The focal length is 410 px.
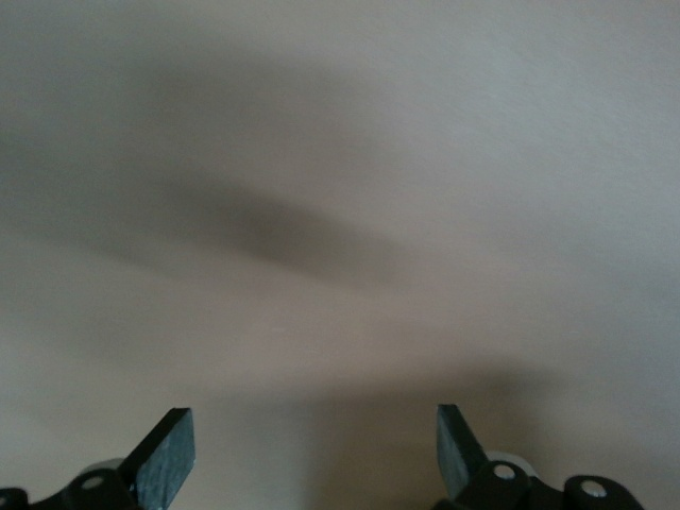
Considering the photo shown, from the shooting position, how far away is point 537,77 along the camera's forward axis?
0.231 m

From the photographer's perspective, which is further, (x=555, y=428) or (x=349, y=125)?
(x=555, y=428)

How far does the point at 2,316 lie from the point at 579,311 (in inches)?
16.69

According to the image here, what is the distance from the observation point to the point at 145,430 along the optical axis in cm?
35.0

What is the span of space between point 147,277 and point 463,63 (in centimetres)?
24.7

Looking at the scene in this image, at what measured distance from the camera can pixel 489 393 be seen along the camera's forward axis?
0.325 metres

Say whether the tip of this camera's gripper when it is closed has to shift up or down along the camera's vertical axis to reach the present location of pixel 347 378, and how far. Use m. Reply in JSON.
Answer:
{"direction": "down", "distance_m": 0.031}

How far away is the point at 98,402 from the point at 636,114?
1.435ft

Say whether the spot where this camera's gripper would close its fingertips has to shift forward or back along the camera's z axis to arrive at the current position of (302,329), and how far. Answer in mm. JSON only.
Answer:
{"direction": "forward", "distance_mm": 140}

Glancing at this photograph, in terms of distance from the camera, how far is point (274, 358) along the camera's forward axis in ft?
1.036

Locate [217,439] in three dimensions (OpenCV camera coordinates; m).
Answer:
(-0.108, 0.155, 0.352)

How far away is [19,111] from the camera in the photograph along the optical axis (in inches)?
9.63

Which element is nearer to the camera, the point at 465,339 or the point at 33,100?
the point at 33,100

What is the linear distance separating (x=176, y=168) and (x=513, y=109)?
0.677 ft

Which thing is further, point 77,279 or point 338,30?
point 77,279

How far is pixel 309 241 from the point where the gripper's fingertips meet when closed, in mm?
134

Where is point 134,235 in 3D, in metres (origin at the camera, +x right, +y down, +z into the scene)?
(-0.141, -0.016, 0.276)

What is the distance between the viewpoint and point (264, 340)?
30.9cm

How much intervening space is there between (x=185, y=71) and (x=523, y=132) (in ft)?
0.656

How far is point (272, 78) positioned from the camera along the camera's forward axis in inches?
9.22

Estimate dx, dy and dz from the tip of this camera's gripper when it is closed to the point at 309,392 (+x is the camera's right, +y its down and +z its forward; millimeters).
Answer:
(-16, 44, 164)

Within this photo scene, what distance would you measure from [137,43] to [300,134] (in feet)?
0.335

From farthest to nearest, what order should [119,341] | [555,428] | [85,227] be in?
[555,428], [119,341], [85,227]

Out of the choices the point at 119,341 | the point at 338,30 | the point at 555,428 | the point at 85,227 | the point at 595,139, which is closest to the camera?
the point at 338,30

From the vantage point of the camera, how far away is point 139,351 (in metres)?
0.316

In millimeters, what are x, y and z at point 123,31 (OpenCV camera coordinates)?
(-122, -127, 226)

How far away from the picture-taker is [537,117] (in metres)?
0.239
